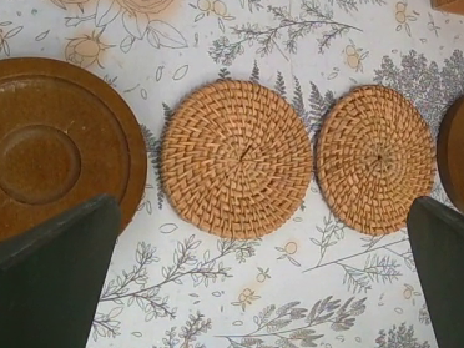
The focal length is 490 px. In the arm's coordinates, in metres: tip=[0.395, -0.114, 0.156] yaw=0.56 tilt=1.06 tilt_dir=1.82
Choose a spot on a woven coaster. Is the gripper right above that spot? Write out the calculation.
Woven coaster: at (236, 166)
Where the gripper would land: (146, 201)
Error right in the picture ≈ 0.052 m
Error up in the picture ≈ 0.021 m
Picture right, in the arm's axes = (cos(yaw), sin(yaw)) = (cos(0.56), sin(0.56)) = (0.847, 0.531)
Picture up, in the arm's axes = (-sin(yaw), cos(yaw)) = (-0.531, 0.847)
Move = error right × picture right + error up × picture up = 0.052 × (0.847, 0.531) + 0.021 × (-0.531, 0.847) = (0.033, 0.045) m
Target = tip + move = (0.395, -0.114) + (0.033, 0.045) = (0.428, -0.069) m
Length of the move = √(0.033² + 0.045²) = 0.056 m
Lined up (within 0.02 m)? 0.056 ≥ 0.02, so no
